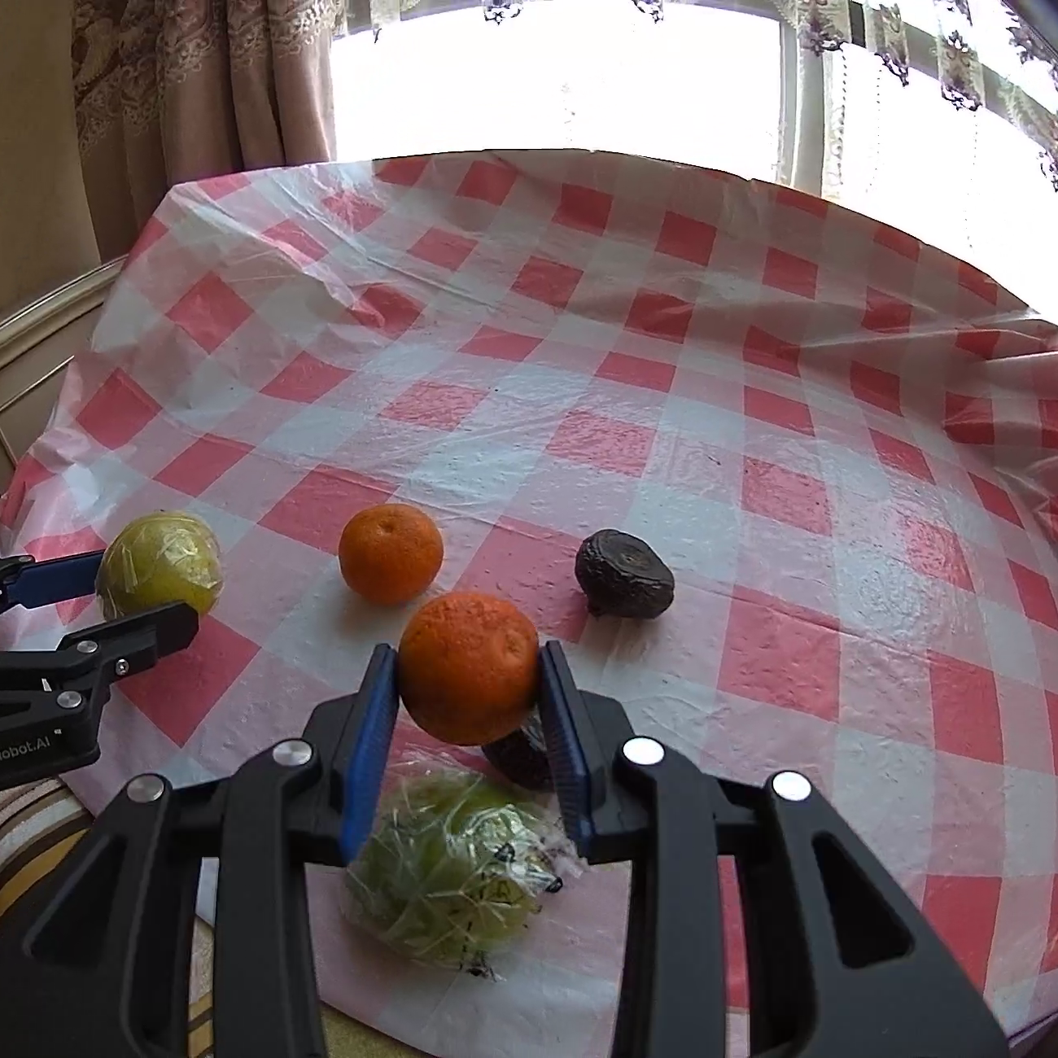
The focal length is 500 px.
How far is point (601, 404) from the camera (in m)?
0.315
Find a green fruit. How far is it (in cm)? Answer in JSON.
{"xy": [162, 556], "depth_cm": 15.9}
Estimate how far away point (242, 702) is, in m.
0.172
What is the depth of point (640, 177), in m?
0.401
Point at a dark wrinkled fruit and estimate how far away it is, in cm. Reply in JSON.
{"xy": [623, 578], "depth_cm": 17.3}
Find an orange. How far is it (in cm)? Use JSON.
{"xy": [469, 652], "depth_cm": 10.9}
